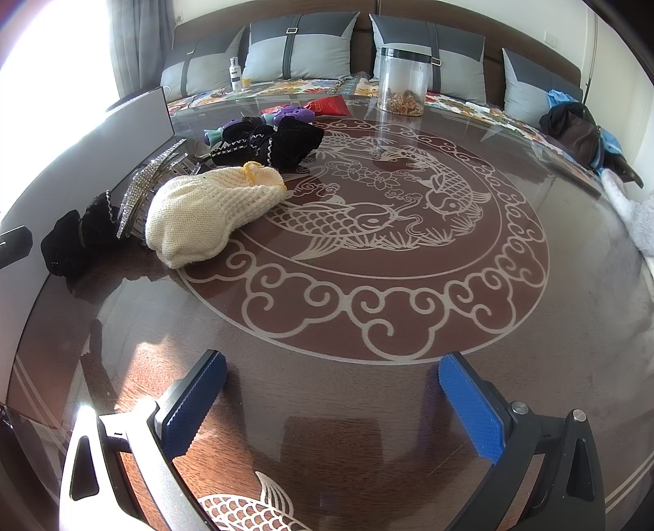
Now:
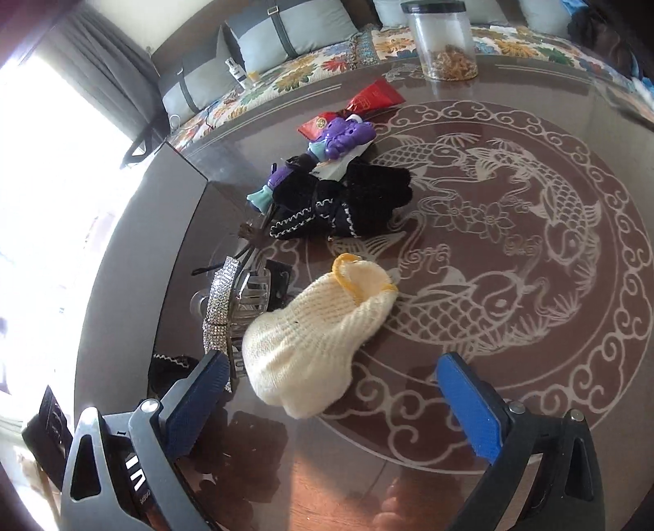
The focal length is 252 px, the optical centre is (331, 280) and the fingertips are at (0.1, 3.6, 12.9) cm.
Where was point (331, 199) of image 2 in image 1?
[263, 135]
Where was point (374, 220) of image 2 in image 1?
[288, 157]
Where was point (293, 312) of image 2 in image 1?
[204, 175]
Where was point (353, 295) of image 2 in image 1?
[252, 181]
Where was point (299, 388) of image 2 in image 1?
[184, 213]
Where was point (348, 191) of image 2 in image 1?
[276, 132]
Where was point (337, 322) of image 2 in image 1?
[233, 187]
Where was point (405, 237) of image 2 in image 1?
[307, 177]
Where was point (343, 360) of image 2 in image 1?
[226, 213]
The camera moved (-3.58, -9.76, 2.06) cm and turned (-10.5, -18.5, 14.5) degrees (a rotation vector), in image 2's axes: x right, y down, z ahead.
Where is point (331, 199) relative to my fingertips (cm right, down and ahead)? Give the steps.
Match in image 1: (263, 135)
Lens distortion: too large to triangulate
Depth by eye ≈ 16.0 cm
Right of the camera ≈ 0.0 cm
Down from the camera ≈ -5.3 cm
Offset = (right, down, depth) - fingertips = (0.0, -5.3, 16.0) - (0.1, 3.6, 12.9) = (-0.1, -8.9, 3.1) cm
If I closed now, would that point be between the fingertips? no
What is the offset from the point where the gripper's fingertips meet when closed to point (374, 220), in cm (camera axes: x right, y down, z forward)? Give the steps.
Match in image 1: (288, 157)
Lens distortion: too large to triangulate
Depth by eye ≈ 15.6 cm
Right of the camera = (x - centre x) × depth / focal length = (374 - 331) × 15.6 / 252 = 2.7 cm
Down from the camera = (y - centre y) × depth / focal length = (220 - 280) × 15.6 / 252 = -3.7 cm
Offset = (right, down, depth) - fingertips = (2.7, -3.7, 15.6) - (0.1, 3.6, 12.9) = (2.6, -7.3, 2.7) cm
If I closed now, would that point be between the fingertips? no
